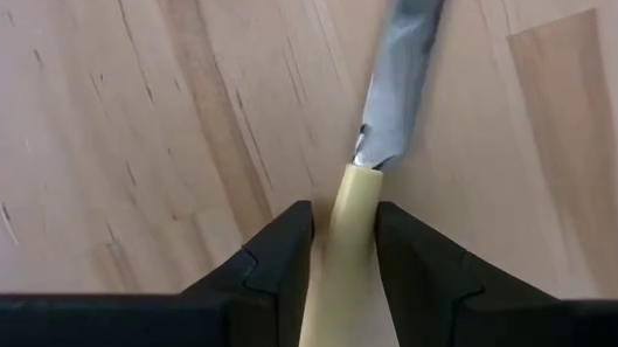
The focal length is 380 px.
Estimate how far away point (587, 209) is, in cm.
9.9
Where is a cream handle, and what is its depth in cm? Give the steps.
Location: (335, 305)
Edge pixels: (322, 263), (368, 272)
Apparent size = sqrt((368 - 322)**2 + (272 - 263)**2) = 47 px
Real size ~ 1.2 cm
Depth = focal length * real size / apparent size = 380 * 1.2 / 47 = 9.7 cm
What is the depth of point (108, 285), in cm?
8.8
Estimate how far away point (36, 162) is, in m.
0.08
